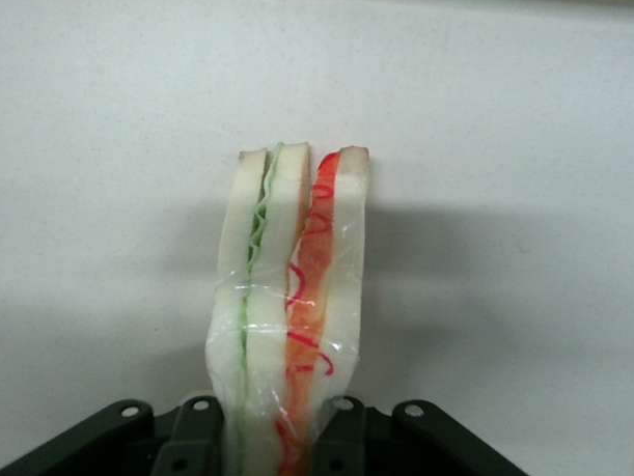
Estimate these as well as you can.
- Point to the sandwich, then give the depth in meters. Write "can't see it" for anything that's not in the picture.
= (291, 301), 0.123 m
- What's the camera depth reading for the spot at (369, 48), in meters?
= 0.162
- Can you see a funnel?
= No
